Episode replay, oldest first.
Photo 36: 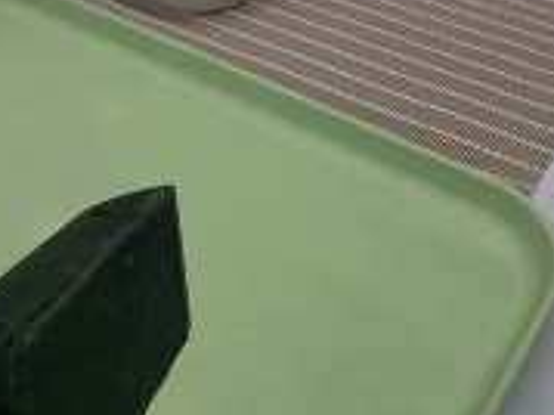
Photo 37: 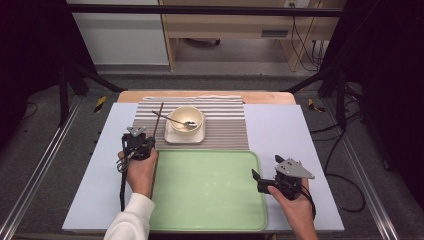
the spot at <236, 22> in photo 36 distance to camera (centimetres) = 31.5
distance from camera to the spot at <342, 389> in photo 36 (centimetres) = 17.9
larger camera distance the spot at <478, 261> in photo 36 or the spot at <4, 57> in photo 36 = spot at <4, 57> in photo 36
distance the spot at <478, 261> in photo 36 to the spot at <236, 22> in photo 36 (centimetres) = 17.1
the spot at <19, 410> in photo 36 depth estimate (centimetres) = 6.5
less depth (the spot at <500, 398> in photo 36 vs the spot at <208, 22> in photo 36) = spot at <500, 398> in photo 36
